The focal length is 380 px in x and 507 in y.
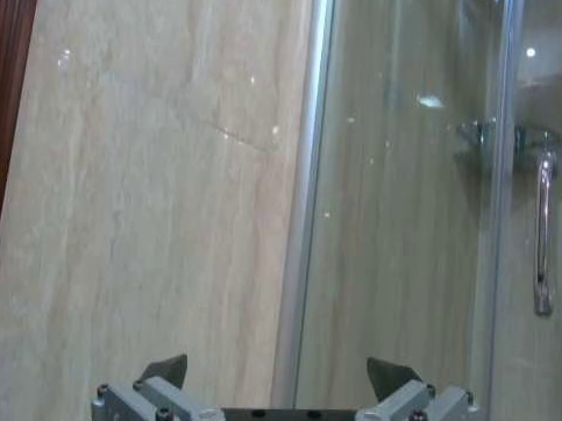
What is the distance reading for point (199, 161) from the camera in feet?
2.169

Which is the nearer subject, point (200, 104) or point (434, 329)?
point (200, 104)

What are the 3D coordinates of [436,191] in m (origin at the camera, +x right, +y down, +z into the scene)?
(0.467, -0.042, 1.173)

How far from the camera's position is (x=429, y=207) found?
114.5 cm

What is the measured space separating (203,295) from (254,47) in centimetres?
37.5

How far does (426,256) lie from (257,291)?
618 millimetres

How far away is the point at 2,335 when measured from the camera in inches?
18.35

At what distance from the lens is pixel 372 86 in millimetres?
970

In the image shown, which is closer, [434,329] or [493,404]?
[493,404]

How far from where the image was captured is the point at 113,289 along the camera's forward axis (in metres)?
0.557

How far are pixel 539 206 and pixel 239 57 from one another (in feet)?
1.681

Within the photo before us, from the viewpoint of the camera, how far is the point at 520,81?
21.19 inches

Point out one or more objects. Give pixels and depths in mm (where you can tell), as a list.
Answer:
- beige tiled wall (137,214): 587 mm
- glass shower door (440,192)

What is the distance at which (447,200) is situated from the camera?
47.66 inches

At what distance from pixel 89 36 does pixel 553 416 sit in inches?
28.37

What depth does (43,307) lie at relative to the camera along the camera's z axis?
1.632 ft

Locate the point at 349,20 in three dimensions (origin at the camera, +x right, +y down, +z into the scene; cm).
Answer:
(16.1, -33.7, 93.0)

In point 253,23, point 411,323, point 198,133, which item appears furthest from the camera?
point 411,323
